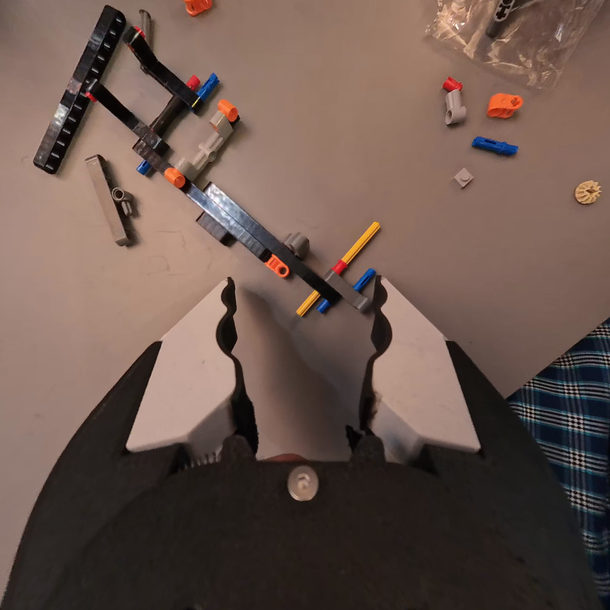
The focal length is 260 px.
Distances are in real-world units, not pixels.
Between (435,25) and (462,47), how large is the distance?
0.81 inches

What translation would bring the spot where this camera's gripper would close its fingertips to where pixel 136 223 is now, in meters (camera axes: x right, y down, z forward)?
(-0.106, -0.036, 0.009)

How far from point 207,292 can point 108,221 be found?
0.232 feet

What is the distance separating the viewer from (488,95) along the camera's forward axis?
5.92 inches

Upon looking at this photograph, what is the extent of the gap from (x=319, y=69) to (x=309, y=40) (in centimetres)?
1.8

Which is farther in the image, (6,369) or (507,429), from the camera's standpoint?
(6,369)

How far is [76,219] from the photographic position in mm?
161

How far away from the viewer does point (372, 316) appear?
15.9 cm

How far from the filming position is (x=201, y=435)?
63 millimetres

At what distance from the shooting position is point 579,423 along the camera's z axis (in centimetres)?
15.3

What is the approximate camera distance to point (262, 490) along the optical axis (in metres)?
0.05

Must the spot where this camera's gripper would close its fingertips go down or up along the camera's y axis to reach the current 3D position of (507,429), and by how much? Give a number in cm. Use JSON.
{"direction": "down", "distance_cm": 4.6}

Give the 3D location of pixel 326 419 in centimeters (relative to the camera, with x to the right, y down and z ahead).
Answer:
(1.4, 7.2, 16.2)

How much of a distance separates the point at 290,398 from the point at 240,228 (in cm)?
10.9

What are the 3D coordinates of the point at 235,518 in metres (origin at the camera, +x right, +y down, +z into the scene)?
(-0.012, 0.037, 0.045)

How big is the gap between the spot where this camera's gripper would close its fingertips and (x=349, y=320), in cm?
3.8

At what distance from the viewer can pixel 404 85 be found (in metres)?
0.15

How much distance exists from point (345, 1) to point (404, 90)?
0.06m

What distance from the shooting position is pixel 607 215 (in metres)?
0.15

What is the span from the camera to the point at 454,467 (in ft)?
0.18

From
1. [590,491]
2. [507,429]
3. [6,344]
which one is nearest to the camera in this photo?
[507,429]

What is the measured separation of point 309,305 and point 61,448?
0.19 meters

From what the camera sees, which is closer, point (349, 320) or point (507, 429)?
point (507, 429)

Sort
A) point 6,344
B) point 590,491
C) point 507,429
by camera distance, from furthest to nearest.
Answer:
1. point 6,344
2. point 590,491
3. point 507,429

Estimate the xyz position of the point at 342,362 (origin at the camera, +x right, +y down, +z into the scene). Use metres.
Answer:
(0.023, 0.036, 0.160)

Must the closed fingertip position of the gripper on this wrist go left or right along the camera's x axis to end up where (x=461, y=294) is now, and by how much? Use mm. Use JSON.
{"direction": "right", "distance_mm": 95}
